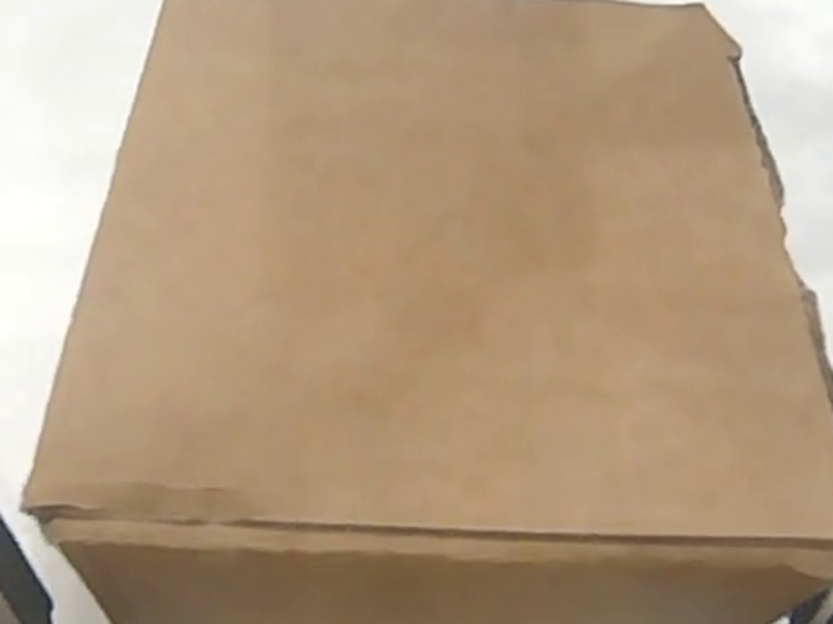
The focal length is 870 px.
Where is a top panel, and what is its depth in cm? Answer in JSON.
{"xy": [427, 319], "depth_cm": 9.2}
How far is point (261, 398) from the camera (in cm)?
8.6
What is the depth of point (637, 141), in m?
0.110
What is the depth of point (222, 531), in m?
0.080
